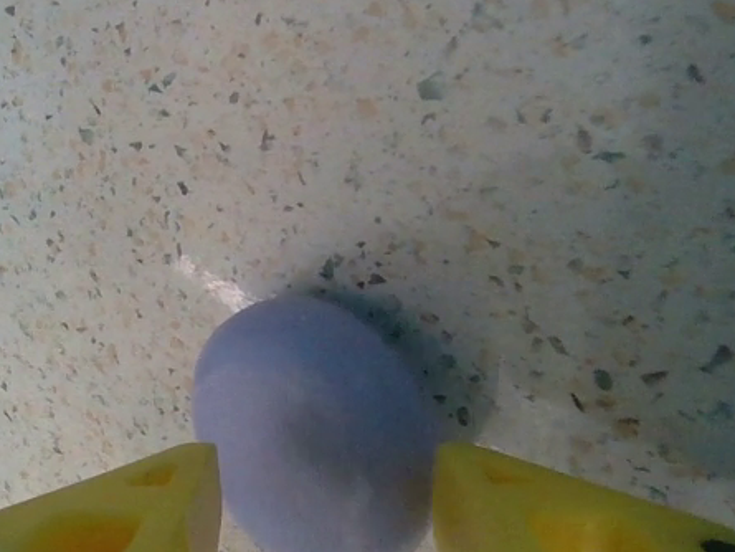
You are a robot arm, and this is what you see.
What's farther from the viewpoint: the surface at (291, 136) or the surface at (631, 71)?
surface at (291, 136)
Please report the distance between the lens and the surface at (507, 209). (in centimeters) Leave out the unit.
9.9
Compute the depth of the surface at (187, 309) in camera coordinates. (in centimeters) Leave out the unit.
13.6
